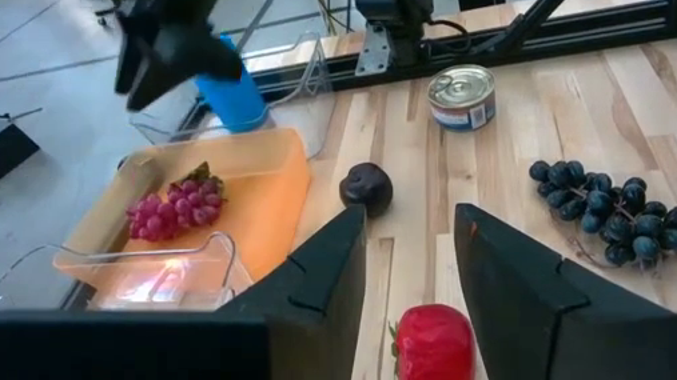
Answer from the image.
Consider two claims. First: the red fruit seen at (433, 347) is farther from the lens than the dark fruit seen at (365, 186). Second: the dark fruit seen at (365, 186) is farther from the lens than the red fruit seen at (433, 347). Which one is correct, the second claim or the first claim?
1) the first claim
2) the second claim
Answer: 2
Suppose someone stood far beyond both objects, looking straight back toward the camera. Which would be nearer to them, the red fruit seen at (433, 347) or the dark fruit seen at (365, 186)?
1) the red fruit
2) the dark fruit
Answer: 2
